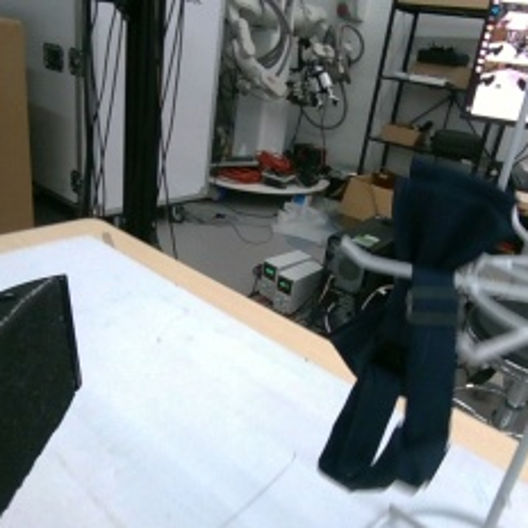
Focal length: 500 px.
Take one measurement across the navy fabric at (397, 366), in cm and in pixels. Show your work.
Real size ≈ 13.0 cm
Opposite edges: (360, 489), (458, 171)
Size in the image = sqrt((458 - 360)^2 + (489 - 171)^2) = 333 px
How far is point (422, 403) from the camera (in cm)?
18.2
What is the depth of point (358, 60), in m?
3.32
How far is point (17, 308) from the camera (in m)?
0.07
